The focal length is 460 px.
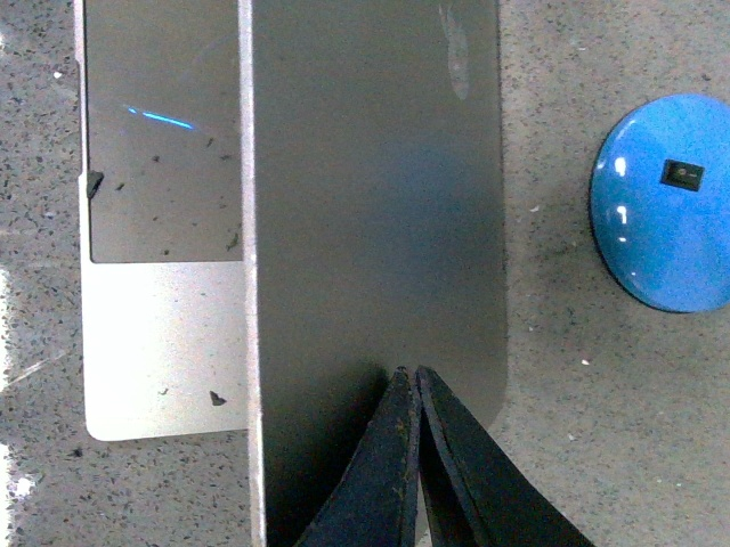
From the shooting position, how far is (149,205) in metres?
0.214

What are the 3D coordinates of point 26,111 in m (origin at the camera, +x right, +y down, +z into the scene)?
(-0.155, -0.077, 0.206)

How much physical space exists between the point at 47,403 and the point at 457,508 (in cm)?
21.2

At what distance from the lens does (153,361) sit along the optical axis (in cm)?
21.4

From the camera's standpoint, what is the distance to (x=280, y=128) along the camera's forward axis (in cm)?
7.7

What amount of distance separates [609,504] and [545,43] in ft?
0.945

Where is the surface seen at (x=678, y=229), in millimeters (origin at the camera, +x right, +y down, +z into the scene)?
(186, -30, 268)

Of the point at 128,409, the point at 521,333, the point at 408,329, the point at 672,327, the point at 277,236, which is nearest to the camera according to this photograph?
the point at 277,236

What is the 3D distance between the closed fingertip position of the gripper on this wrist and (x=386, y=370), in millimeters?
6

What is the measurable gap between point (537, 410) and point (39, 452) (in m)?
0.260

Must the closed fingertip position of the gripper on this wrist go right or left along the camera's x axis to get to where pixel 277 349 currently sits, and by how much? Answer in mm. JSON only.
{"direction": "left", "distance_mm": 22}

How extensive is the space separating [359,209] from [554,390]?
0.225m

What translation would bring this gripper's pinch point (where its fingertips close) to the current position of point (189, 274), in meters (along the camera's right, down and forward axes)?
(-0.092, -0.025, 0.118)

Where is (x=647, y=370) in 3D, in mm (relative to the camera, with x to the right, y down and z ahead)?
(181, 59, 289)

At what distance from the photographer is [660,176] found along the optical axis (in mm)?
263

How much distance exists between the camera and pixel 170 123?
215 mm

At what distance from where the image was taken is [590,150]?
28.0 centimetres

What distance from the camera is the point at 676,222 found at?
0.267 meters

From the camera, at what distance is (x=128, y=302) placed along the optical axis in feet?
0.694

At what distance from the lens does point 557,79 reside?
0.903ft

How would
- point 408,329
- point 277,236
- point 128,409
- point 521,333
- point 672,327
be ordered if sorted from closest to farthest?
1. point 277,236
2. point 408,329
3. point 128,409
4. point 521,333
5. point 672,327

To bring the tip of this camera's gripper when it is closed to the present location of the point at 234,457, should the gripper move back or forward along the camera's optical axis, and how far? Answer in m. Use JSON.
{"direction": "forward", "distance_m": 0.130}

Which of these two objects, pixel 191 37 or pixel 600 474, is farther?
pixel 600 474

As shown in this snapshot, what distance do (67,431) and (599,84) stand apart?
35.2 centimetres

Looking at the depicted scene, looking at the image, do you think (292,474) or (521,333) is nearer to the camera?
(292,474)

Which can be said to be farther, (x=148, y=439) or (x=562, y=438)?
(x=562, y=438)
